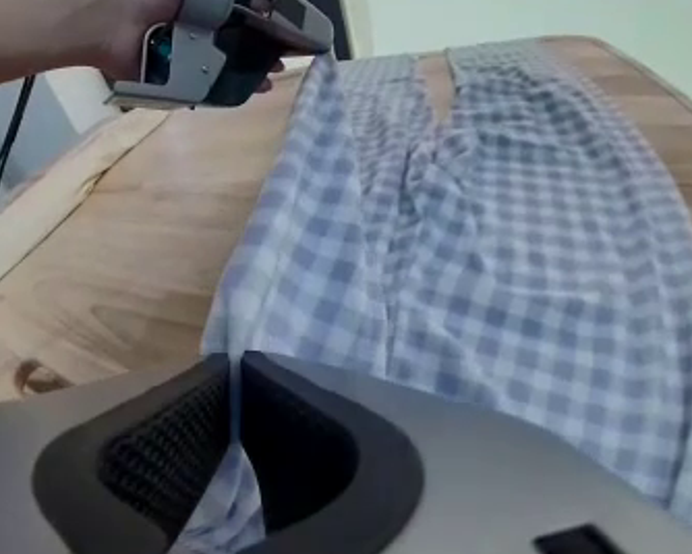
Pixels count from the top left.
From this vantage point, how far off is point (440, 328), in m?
approx. 0.196 meters
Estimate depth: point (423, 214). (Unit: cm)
approx. 24.4 centimeters
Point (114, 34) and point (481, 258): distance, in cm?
approx. 27.7 centimeters
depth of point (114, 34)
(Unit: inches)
approx. 4.2 inches
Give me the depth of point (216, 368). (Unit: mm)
approx. 97 millimeters
